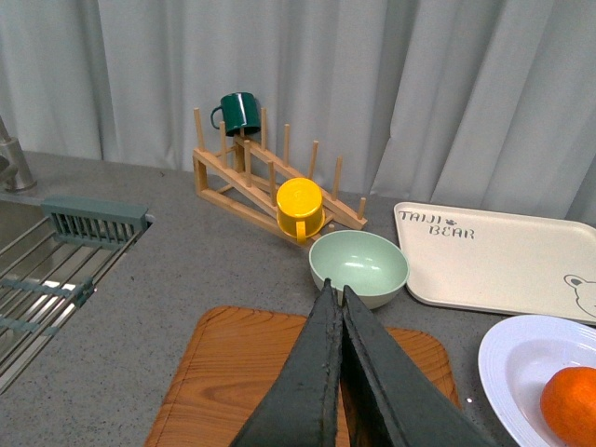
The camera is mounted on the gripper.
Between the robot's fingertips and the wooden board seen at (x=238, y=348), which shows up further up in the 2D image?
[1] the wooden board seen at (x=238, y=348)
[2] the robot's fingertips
2
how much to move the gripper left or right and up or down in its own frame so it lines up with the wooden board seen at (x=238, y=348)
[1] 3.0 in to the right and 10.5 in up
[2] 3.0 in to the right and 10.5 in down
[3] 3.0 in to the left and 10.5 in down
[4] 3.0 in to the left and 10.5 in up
3
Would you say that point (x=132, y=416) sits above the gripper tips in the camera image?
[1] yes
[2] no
2
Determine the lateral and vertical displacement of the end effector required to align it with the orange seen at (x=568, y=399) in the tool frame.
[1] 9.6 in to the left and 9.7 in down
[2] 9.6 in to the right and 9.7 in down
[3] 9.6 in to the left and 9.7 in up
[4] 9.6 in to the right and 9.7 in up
2
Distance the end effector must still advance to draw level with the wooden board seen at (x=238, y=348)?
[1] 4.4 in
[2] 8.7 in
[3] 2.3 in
2
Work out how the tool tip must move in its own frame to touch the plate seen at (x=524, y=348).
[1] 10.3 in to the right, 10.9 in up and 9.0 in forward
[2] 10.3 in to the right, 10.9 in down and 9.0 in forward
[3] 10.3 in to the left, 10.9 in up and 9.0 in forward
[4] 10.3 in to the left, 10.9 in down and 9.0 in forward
2
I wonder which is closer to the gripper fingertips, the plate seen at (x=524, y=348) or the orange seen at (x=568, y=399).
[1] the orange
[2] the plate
1
